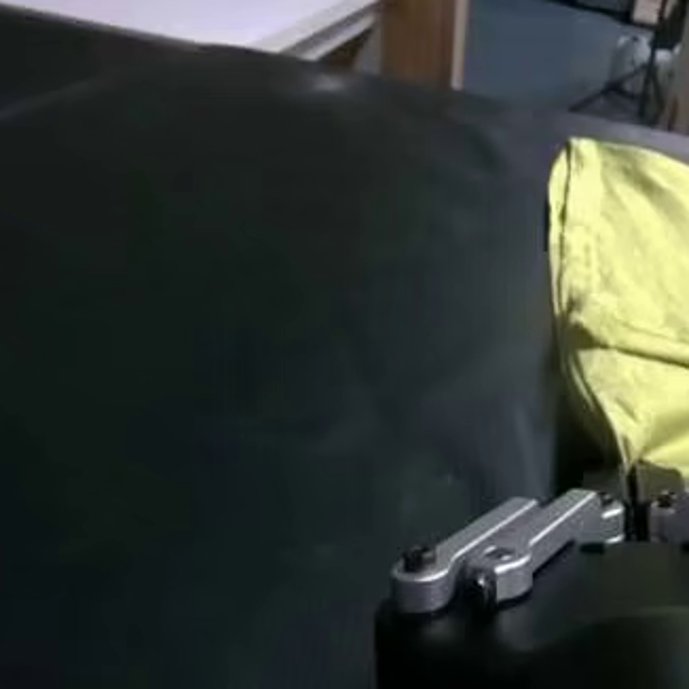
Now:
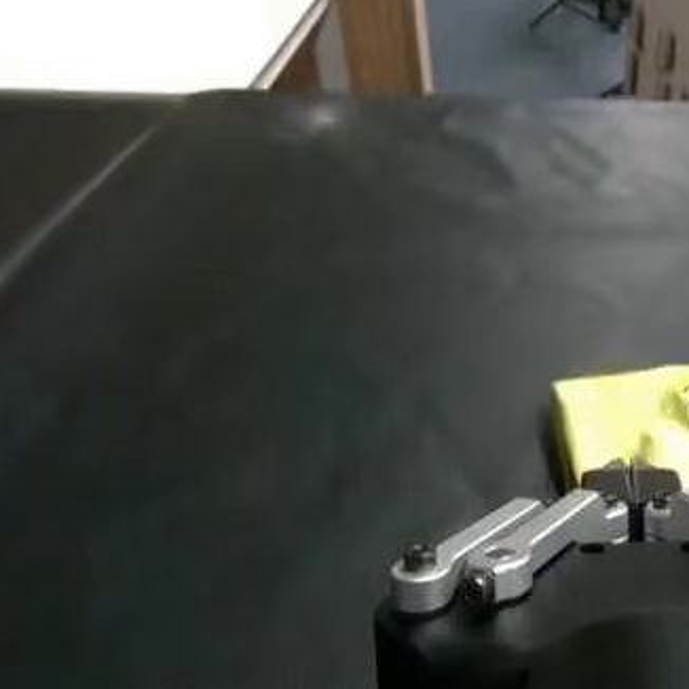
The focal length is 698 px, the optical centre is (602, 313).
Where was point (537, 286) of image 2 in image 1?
[502, 251]
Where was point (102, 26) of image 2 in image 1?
out of view
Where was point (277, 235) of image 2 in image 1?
[246, 163]
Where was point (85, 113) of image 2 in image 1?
[95, 39]
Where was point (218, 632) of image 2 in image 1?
[20, 496]
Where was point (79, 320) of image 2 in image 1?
[5, 191]
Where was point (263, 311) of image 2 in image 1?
[204, 219]
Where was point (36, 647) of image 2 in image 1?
out of view
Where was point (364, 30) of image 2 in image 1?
[403, 58]
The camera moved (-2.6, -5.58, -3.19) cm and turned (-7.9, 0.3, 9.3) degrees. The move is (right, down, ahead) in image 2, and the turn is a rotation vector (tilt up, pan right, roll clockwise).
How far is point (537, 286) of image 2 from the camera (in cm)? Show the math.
Match in image 1: (502, 251)
Lens distortion: small
With the camera's turn undone = (502, 251) rotated by (7.9, -0.3, -9.3) degrees = (479, 170)
Parallax in y = 170 - 286 = -116 px
Pixels from centre = 170 - 313 = -143 px
Depth = (focal length * move down - pixels from centre * move ahead) / parallax = (698 * (-5.58) - (-143) * (-3.19)) / (-116) = (-3894.84 - 456.17) / (-116) = -4351.01 / (-116) = 37.5 cm
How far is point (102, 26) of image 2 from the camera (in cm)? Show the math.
Match in image 1: out of view, so can't triangulate
Depth by eye ~ 65.6 cm
